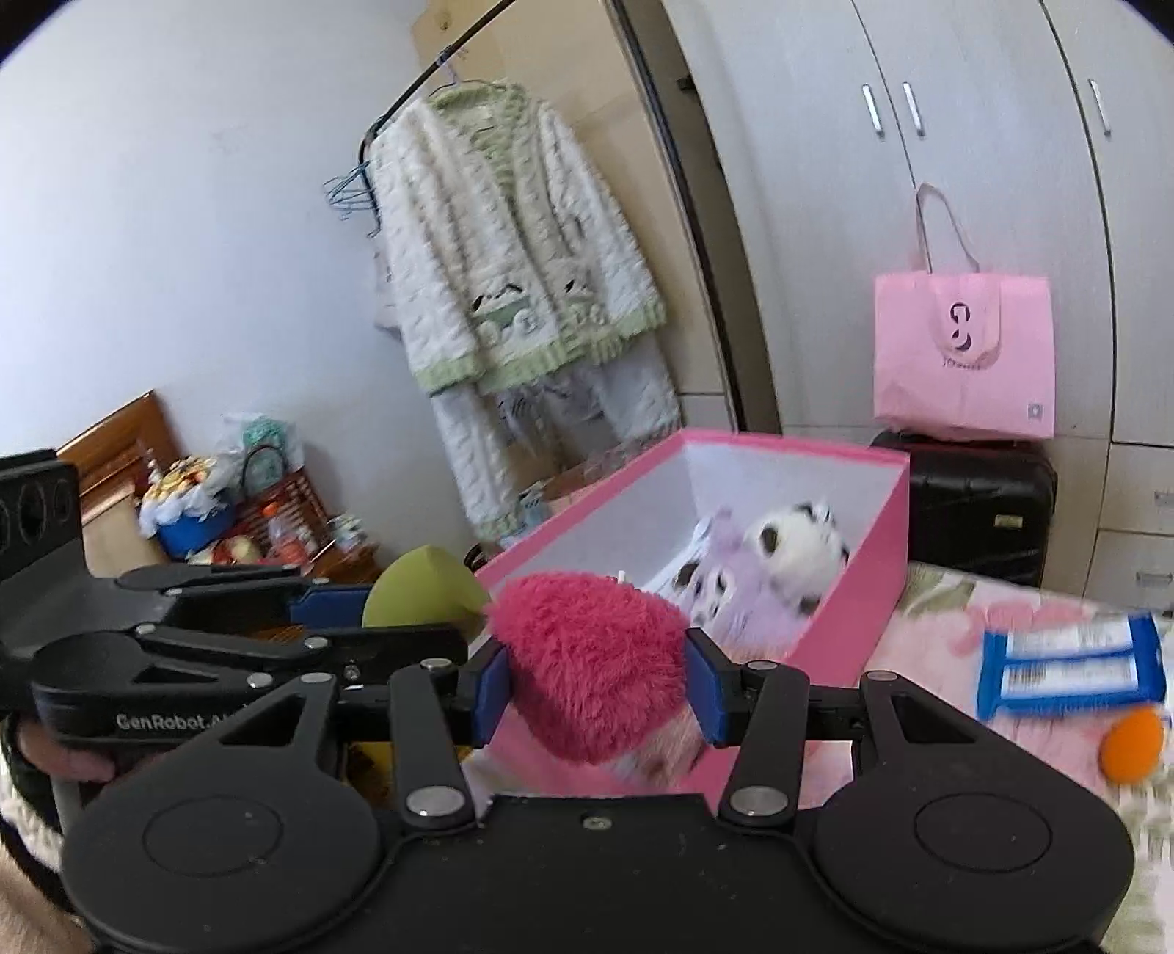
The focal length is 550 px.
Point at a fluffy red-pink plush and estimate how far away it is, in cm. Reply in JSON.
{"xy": [596, 650], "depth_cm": 13.4}
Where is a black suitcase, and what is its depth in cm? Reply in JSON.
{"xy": [980, 501], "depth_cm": 68.1}
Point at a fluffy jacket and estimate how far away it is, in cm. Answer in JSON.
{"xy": [519, 273], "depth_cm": 96.2}
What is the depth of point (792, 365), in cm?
100.4
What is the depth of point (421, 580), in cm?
17.6
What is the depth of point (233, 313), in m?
1.110
